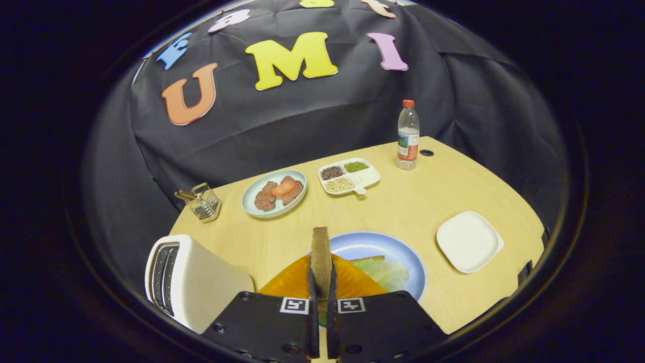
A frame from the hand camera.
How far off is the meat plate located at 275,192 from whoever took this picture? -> 17.4 inches
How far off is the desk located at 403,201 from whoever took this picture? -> 13.6 inches
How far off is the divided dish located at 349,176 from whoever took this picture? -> 18.0 inches
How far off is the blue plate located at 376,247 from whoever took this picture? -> 9.7 inches
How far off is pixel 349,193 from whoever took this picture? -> 16.1 inches
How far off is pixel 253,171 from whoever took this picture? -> 27.9 inches
